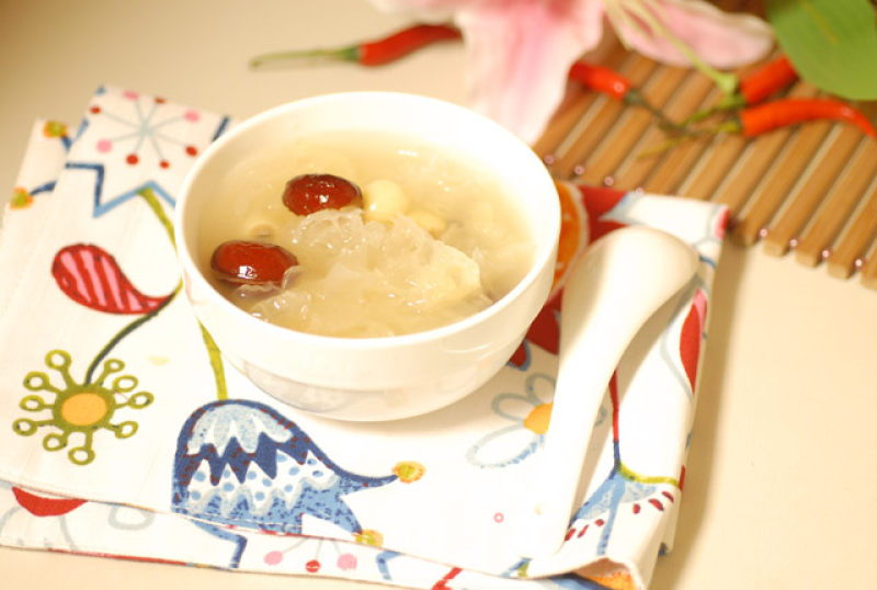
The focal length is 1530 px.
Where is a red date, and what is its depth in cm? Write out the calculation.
Pixel: (251, 262)
Endpoints: (211, 261), (297, 263)
Apparent span = √((297 - 211)² + (263 - 261)²) = 86 px
Real span ≈ 2.4 cm
Depth = focal length · real span / apparent span = 1530 · 2.4 / 86 = 42.7 cm
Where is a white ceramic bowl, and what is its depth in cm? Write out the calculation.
Pixel: (376, 359)
Endpoints: (218, 345), (550, 184)
Apparent span = √((550 - 218)² + (345 - 184)²) = 369 px
Real span ≈ 10.4 cm
Depth = focal length · real span / apparent span = 1530 · 10.4 / 369 = 43.1 cm
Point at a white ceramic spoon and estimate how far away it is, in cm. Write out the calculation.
Pixel: (594, 359)
Endpoints: (525, 553), (644, 227)
Apparent span = √((644 - 525)² + (553 - 227)²) = 347 px
Real span ≈ 10.6 cm
Depth = focal length · real span / apparent span = 1530 · 10.6 / 347 = 46.7 cm
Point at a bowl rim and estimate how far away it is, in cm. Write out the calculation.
Pixel: (338, 340)
Endpoints: (173, 222), (555, 248)
Apparent span = √((555 - 173)² + (248 - 222)²) = 383 px
Real span ≈ 10.5 cm
Depth = focal length · real span / apparent span = 1530 · 10.5 / 383 = 41.9 cm
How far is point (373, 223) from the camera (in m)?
0.445
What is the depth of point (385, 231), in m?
0.446
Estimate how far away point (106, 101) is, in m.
0.555
